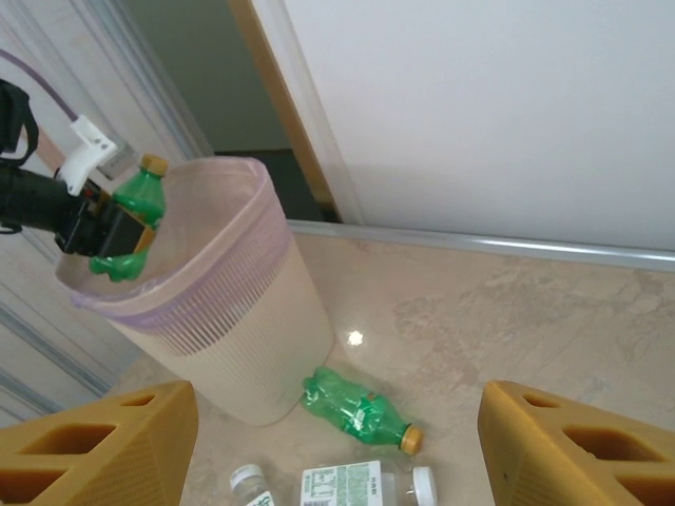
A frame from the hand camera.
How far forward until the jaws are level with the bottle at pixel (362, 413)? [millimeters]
roughly 287 mm
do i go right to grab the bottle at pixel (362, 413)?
yes
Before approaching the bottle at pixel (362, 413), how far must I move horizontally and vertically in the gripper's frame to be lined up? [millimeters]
28 mm right / 326 mm down
